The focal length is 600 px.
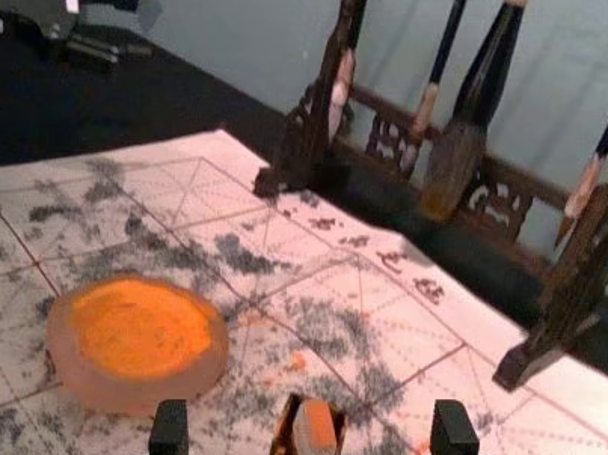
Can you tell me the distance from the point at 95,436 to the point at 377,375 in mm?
155

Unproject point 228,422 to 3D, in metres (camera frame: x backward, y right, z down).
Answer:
(-0.291, -0.037, 0.097)

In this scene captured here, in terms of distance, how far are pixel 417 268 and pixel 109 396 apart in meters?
0.243

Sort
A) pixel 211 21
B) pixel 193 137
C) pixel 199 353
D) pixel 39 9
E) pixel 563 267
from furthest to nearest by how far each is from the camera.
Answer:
pixel 211 21 > pixel 193 137 > pixel 39 9 > pixel 563 267 > pixel 199 353

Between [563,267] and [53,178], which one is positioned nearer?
[563,267]

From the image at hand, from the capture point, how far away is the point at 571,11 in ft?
1.494

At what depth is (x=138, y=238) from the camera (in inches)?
16.50

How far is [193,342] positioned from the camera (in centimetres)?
31.6

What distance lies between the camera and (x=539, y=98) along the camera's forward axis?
48.6cm

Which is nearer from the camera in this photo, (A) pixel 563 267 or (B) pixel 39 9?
(A) pixel 563 267

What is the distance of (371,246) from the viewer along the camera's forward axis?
45.4cm

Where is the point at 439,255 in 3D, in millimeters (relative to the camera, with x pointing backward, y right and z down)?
(-471, 106, 22)

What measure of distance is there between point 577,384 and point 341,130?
27.1 cm

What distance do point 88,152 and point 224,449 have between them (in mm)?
332

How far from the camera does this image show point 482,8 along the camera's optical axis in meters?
0.508

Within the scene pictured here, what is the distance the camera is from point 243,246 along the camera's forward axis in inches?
17.21

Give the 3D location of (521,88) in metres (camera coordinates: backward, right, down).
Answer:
(-0.495, 0.179, -0.115)

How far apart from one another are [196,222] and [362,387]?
0.192 meters

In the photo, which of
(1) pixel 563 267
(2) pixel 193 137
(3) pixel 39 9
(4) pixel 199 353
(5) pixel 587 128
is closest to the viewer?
(4) pixel 199 353

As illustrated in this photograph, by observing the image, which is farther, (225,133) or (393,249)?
(225,133)

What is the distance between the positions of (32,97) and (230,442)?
1.525 ft

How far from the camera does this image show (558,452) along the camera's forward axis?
0.316 m

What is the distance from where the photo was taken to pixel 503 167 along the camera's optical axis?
38.2 cm
